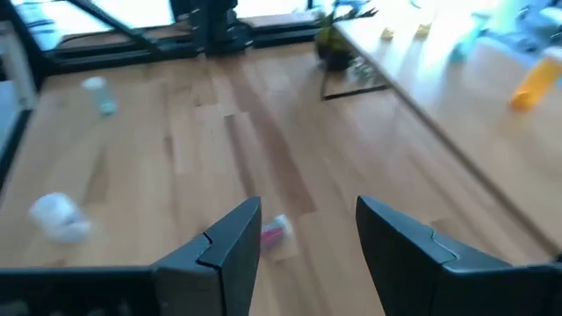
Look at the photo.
Distance from the fingertips to the yellow bottle near 545,74: 316 mm.
